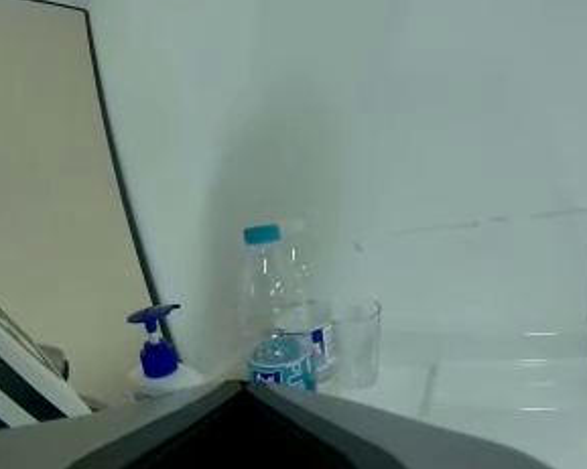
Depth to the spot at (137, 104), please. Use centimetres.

65.9 centimetres

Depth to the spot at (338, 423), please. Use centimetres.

7.8 centimetres

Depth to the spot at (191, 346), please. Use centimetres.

67.1 centimetres

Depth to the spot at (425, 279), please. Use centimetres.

39.9 centimetres

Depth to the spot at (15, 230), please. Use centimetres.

49.6 centimetres

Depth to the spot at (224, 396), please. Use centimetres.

9.4 centimetres

